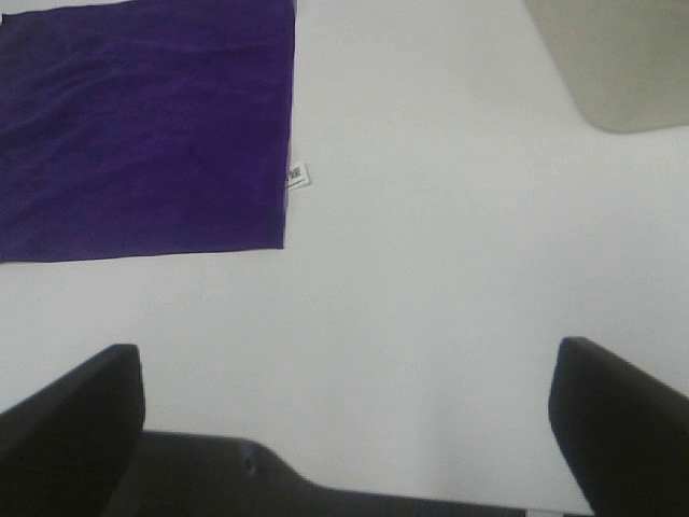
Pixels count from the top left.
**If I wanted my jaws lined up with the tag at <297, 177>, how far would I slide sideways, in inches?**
My estimate is 1.3 in left.

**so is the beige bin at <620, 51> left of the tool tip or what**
No.

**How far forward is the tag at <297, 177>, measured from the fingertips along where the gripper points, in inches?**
The tag at <297, 177> is 13.1 in ahead.

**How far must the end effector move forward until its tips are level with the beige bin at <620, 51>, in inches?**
The beige bin at <620, 51> is 11.6 in ahead.

